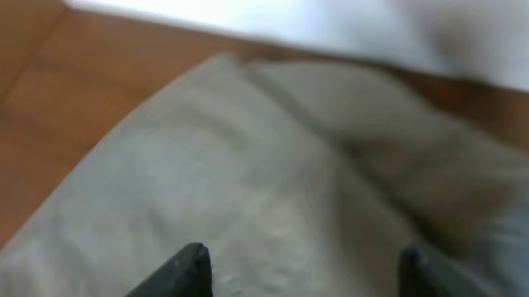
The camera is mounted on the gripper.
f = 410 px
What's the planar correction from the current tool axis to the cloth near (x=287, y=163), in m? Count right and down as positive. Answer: [-0.010, 0.055]
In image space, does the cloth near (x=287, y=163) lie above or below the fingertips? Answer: above
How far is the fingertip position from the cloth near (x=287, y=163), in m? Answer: 0.142
